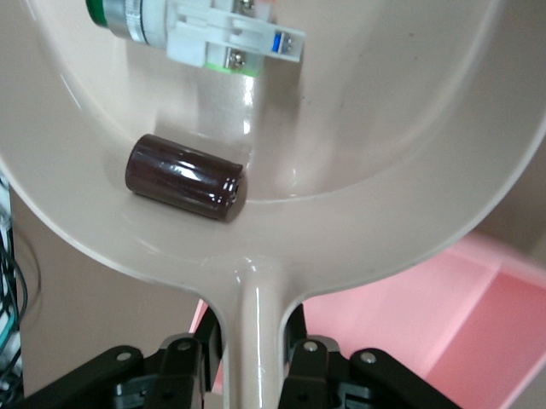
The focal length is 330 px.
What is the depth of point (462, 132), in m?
0.143
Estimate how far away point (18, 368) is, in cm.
49.5
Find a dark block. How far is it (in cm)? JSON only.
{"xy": [185, 178], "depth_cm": 17.0}
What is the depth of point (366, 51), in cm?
15.5
